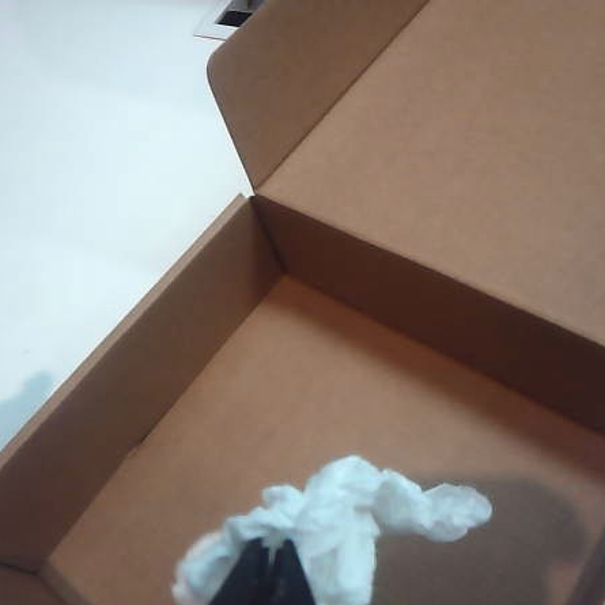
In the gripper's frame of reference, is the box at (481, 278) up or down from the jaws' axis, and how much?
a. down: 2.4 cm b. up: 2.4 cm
a
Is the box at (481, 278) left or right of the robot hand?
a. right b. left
a
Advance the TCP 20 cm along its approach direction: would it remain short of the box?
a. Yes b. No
b
